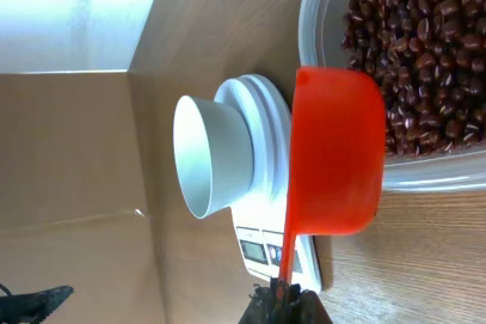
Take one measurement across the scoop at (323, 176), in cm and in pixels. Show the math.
Real size ≈ 2.3 cm
Opposite edges: (291, 174), (381, 181)
Size in pixels = sqrt((381 - 291)^2 + (181 - 174)^2) = 90 px
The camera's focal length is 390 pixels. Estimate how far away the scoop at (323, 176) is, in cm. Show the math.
Depth = focal length * real size / size in pixels = 390 * 2.3 / 90 = 10.0 cm
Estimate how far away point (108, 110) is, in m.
1.109
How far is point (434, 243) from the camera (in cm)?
24.4
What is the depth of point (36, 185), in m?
1.003
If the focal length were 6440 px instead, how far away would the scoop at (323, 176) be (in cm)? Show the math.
Depth = focal length * real size / size in pixels = 6440 * 2.3 / 90 = 164.6 cm
